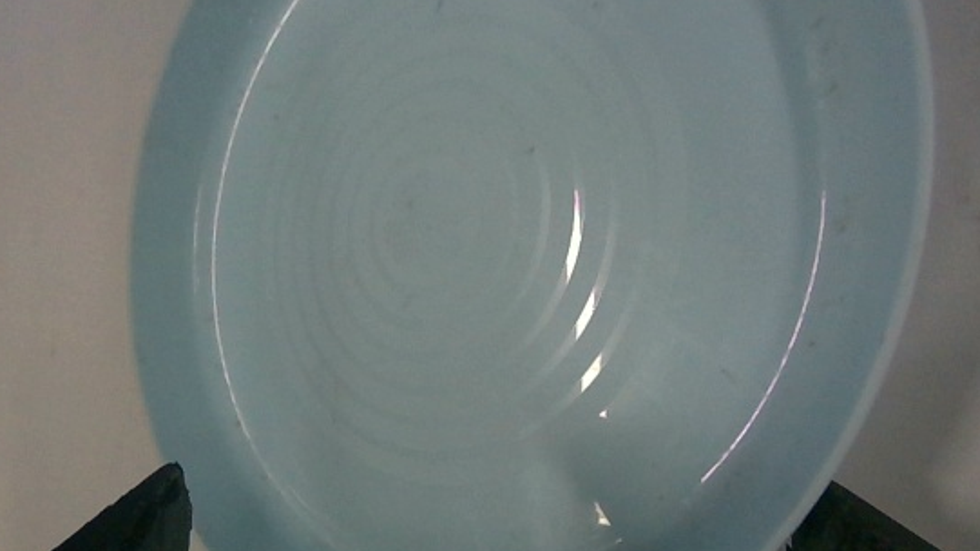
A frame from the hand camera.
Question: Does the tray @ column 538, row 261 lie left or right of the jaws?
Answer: I'm going with right.

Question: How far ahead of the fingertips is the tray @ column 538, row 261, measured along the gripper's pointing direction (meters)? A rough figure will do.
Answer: The tray @ column 538, row 261: 0.05 meters.

